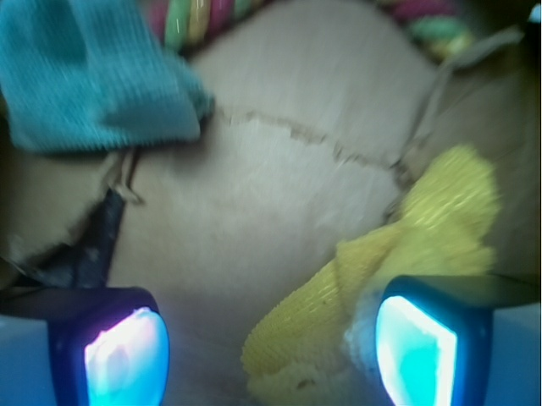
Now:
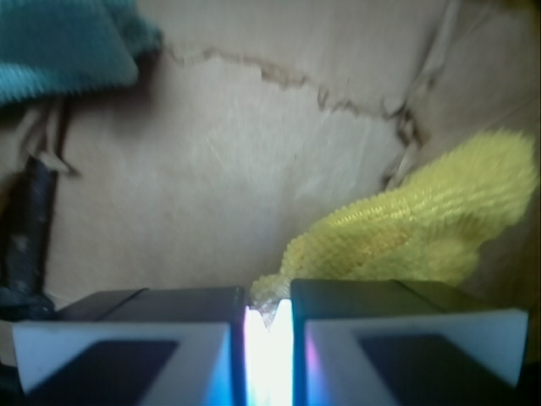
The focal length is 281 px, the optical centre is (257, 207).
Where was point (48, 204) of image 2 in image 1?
[117, 224]
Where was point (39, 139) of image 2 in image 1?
[116, 176]
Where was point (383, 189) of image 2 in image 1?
[385, 223]
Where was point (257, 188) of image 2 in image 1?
[284, 218]
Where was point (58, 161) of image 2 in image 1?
[129, 192]
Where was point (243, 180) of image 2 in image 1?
[274, 212]
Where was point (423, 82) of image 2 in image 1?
[414, 145]
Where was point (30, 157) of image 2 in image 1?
[108, 189]
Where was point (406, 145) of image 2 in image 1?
[402, 189]
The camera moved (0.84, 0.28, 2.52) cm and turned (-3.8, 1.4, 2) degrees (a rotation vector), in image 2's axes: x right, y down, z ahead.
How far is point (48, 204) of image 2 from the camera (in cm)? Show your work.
Same point in image 1: (117, 224)
Lens distortion: too large to triangulate
Depth ≈ 8.9 cm
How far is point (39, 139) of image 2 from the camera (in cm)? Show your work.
Same point in image 1: (116, 176)
Lens distortion: too large to triangulate
Depth ≈ 8.2 cm
